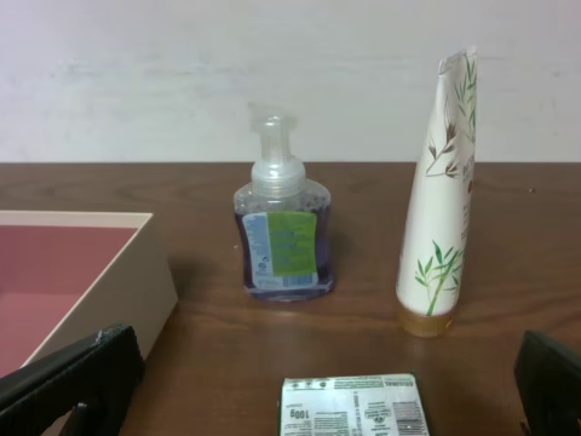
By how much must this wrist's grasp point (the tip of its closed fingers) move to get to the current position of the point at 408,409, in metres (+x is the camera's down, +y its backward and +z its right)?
(0.079, -0.133, 0.063)

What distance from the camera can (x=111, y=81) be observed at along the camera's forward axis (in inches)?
23.43

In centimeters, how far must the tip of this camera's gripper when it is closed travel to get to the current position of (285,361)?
21.9

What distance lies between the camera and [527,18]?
459 mm

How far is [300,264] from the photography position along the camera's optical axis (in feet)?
1.092

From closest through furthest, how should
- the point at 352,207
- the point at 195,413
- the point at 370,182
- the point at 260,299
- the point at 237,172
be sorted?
1. the point at 195,413
2. the point at 260,299
3. the point at 352,207
4. the point at 370,182
5. the point at 237,172

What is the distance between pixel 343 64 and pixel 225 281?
1.087 ft

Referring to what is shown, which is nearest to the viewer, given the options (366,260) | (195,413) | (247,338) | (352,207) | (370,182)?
(195,413)

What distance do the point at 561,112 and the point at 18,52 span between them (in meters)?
0.774

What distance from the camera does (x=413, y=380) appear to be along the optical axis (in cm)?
24.4

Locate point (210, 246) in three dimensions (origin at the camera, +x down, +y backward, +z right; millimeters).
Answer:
(31, -441, -87)

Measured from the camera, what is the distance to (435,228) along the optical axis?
25.2 centimetres

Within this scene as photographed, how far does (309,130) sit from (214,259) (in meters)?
0.262

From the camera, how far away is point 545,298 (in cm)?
33.2

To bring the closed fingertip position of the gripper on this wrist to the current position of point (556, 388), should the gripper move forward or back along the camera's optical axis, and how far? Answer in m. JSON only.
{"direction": "back", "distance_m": 0.019}

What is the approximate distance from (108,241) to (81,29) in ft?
1.250

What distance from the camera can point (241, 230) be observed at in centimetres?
32.5

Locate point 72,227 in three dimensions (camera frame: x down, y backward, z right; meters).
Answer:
(0.007, -0.337, -0.179)

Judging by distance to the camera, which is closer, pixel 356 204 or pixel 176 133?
pixel 356 204

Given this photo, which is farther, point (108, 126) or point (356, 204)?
point (108, 126)

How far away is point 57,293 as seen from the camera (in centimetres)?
38.7

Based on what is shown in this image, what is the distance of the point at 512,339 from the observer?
11.70 inches

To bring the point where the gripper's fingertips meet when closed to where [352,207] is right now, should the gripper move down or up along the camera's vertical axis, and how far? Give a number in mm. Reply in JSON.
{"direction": "up", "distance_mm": 47}

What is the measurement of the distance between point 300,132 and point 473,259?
0.315 m

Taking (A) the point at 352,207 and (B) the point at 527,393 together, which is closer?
(B) the point at 527,393

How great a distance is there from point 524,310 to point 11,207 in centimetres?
62.7

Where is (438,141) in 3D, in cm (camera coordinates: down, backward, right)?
(-4.4, -21.8, 8.5)
